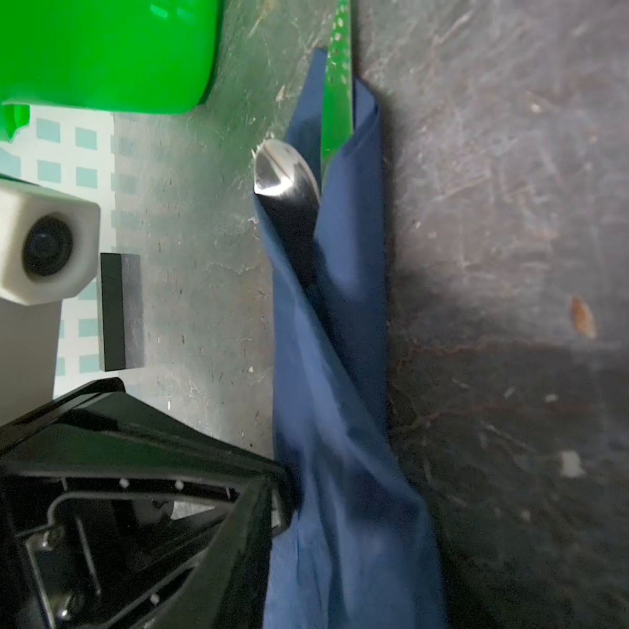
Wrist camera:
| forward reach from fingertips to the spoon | 2.0 in |
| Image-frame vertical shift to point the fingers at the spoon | Up |
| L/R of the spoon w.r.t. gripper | Left |
